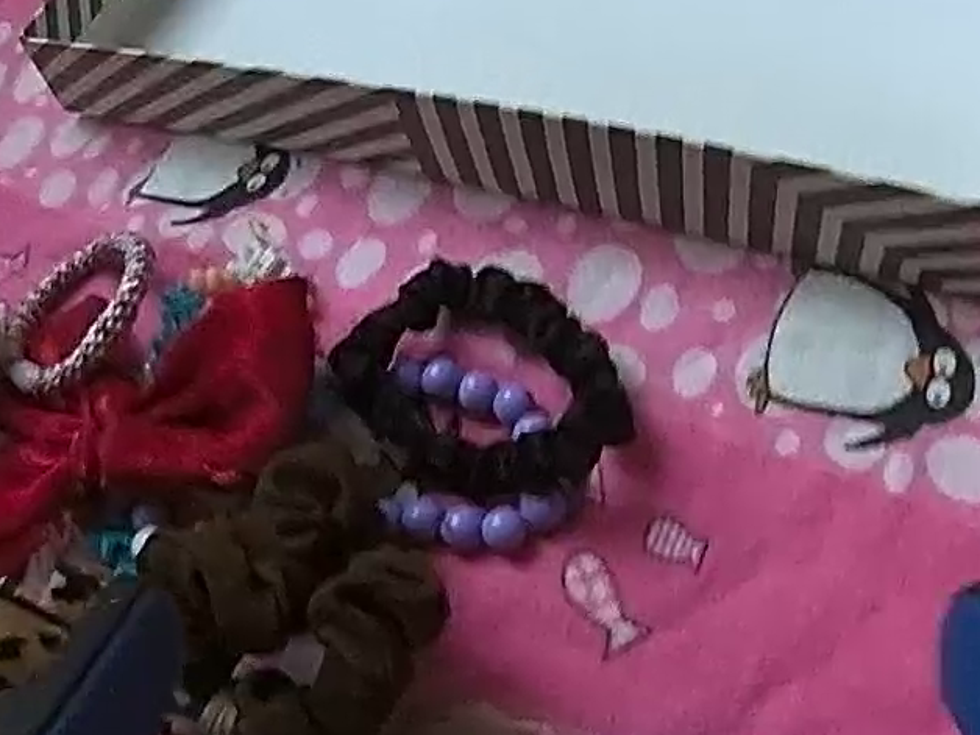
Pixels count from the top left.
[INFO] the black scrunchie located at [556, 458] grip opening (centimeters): 5
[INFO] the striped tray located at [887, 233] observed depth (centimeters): 21
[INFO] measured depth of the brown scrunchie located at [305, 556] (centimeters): 17
